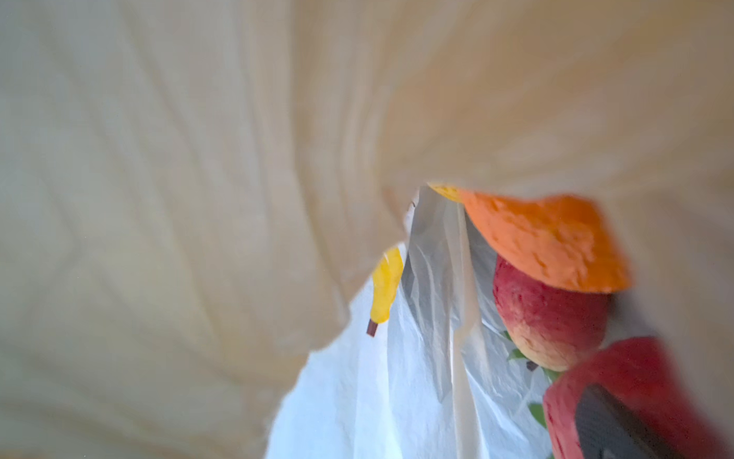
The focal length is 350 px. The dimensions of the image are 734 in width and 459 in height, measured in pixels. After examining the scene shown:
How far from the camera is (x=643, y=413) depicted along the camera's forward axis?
88 millimetres

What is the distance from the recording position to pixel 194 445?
0.087 m

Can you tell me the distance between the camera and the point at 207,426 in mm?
92

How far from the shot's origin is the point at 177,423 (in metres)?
0.129

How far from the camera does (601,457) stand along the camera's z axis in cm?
8.7

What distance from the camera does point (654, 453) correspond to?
70 millimetres
